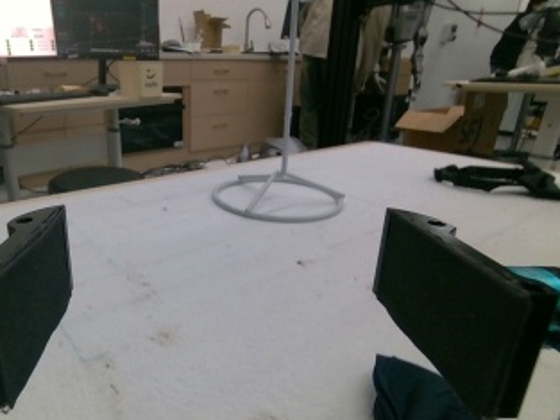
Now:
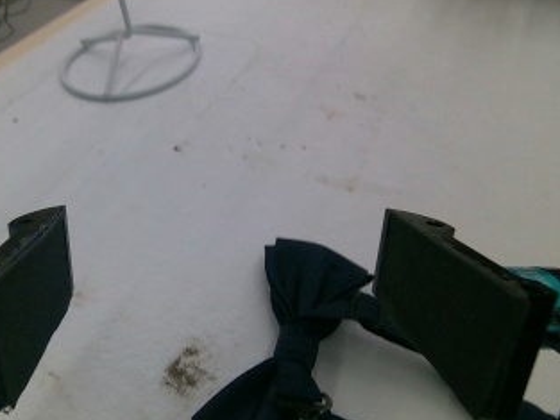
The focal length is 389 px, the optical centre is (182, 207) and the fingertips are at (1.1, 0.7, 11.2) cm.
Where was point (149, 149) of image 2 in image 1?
[273, 256]
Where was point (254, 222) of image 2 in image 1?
[365, 339]
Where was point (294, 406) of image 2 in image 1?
out of view
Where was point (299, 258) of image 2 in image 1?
[416, 383]
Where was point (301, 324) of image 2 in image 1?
out of view
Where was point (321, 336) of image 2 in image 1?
out of view
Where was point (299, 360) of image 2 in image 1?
out of view
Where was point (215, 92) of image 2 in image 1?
[350, 235]
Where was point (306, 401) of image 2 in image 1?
out of view
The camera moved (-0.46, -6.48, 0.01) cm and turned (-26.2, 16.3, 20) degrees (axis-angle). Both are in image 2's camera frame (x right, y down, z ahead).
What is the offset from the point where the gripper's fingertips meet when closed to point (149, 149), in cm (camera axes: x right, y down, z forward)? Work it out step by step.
In image 1: (273, 256)
Lens distortion: small
With the camera's turn undone = (273, 256) rotated by (26.2, -16.3, -20) degrees = (142, 60)
Disparity in y = 60 - 149 = -89 px
Pixels from centre = 60 - 207 = -147 px
Depth = (focal length * move down - pixels from centre * move ahead) / disparity = (389 * (-6.48) - (-147) * 0.01) / (-89) = (-2520.72 - (-1.47)) / (-89) = -2519.25 / (-89) = 28.3 cm
Right of the camera = (x - centre x) * depth / focal length = (149 - 182) * 28.3 / 389 = -2.4 cm
Down from the camera = (y - centre y) * depth / focal length = (149 - 207) * 28.3 / 389 = -4.2 cm
From the fingertips = (right, down, depth) - fingertips = (-2.4, -4.2, 28.3) - (1.1, 0.7, 11.2) = (-3.5, -4.9, 17.1) cm
Between the fingers? no
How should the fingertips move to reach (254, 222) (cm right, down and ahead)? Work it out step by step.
In image 1: (365, 339)
Lens distortion: small
With the camera's turn undone = (365, 339) rotated by (26.2, -16.3, -20) degrees = (242, 110)
Disparity in y = 110 - 222 = -112 px
Pixels from centre = 110 - 207 = -97 px
Depth = (focal length * move down - pixels from centre * move ahead) / disparity = (389 * (-6.48) - (-97) * 0.01) / (-112) = (-2520.72 - (-0.97)) / (-112) = -2519.75 / (-112) = 22.5 cm
Right of the camera = (x - centre x) * depth / focal length = (254 - 182) * 22.5 / 389 = 4.2 cm
Down from the camera = (y - centre y) * depth / focal length = (222 - 207) * 22.5 / 389 = 0.9 cm
From the fingertips = (right, down, depth) - fingertips = (4.2, 0.9, 22.5) - (1.1, 0.7, 11.2) = (3.1, 0.2, 11.3) cm
Between the fingers? no
